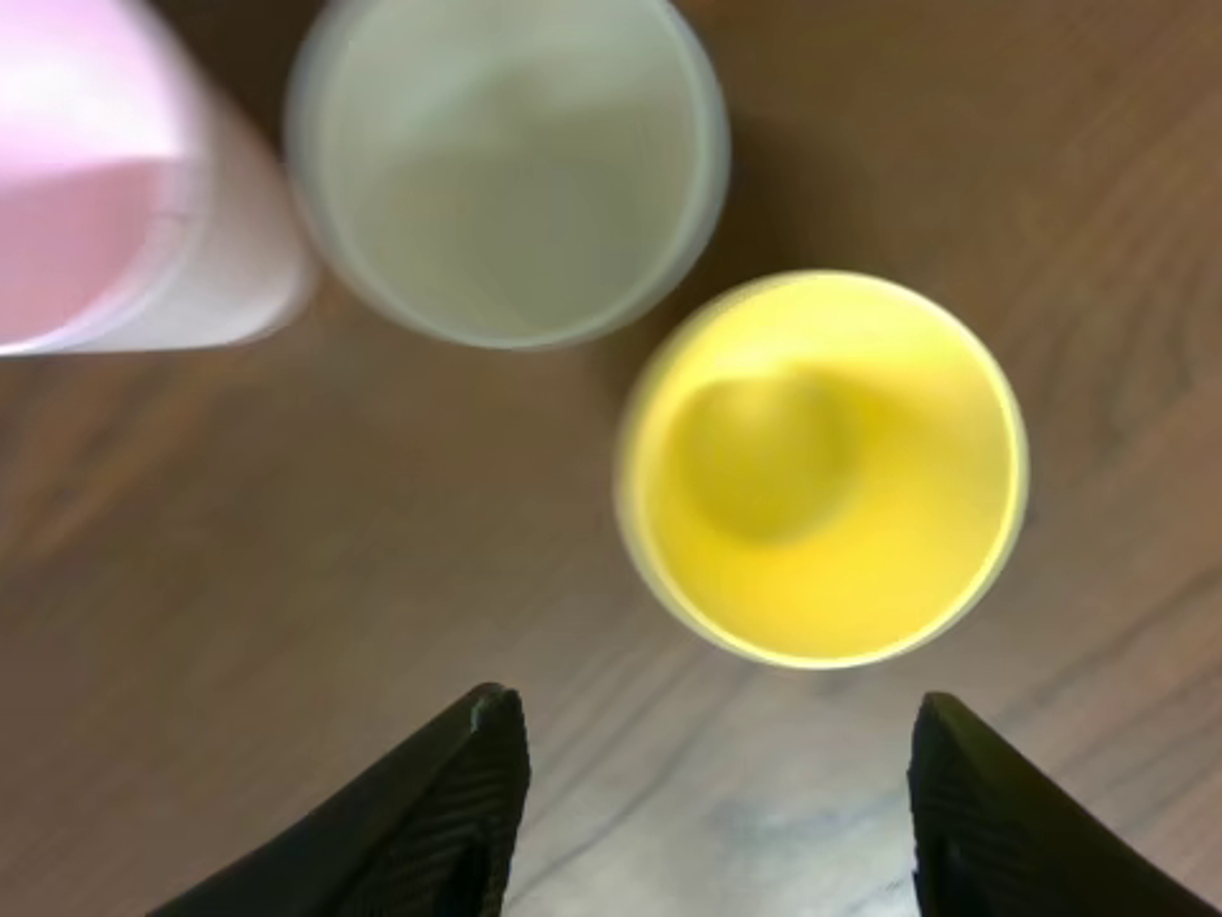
Drawing a vertical line through the pink cup at pixel <100, 238>, how many of the yellow plastic cup at pixel <821, 495> and the pink cup at pixel <100, 238> lie strictly to its left in the picture: none or one?
[1] none
[2] one
[1] none
Along the camera's left-right direction, which way would the yellow plastic cup at pixel <821, 495> have to move to get closer to the pink cup at pixel <100, 238>: left or right?
[1] left
[2] right
[1] left
If y grows downward from the top of the photo, does the yellow plastic cup at pixel <821, 495> have a smaller y than the pink cup at pixel <100, 238>?
[1] yes
[2] no
[2] no
